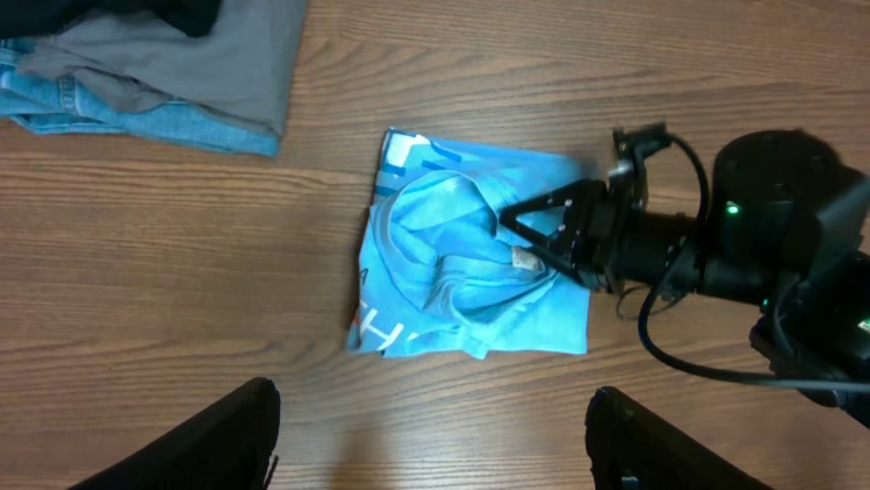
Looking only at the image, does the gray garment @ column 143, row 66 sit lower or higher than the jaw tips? higher
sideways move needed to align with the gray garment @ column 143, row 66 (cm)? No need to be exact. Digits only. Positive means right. -22
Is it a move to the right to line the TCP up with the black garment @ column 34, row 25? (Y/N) N
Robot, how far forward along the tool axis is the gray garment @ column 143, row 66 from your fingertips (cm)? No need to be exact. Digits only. 28
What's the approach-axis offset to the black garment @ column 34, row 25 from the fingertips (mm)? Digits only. 248
